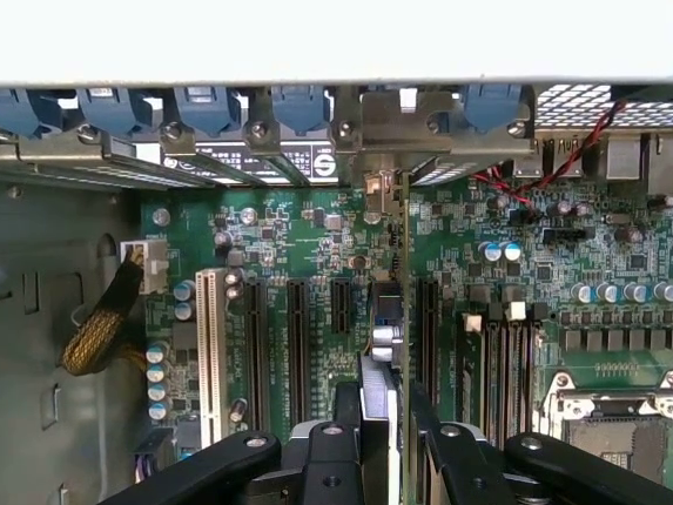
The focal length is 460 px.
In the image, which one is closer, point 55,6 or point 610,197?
point 55,6

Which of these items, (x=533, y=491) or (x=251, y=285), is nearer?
(x=533, y=491)

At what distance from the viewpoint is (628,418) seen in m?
0.222

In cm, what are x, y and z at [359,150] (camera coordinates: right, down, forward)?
(0.6, -2.4, 11.0)

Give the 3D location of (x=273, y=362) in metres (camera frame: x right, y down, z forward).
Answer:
(-0.031, 0.053, 0.225)

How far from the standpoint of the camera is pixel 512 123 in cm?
10.8

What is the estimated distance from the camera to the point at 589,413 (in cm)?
22.2

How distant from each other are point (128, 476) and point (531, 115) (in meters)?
0.229

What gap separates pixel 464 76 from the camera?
67 millimetres

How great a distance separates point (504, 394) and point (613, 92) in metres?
0.169

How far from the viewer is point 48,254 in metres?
0.166

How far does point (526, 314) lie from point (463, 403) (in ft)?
0.176

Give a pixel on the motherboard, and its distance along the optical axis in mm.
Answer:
(311,261), 222 mm

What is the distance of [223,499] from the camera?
0.090m

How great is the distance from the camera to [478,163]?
0.127m

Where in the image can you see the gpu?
(383,389)

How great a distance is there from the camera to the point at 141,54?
67mm

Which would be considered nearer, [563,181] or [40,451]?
[40,451]

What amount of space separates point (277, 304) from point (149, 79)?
6.45 inches
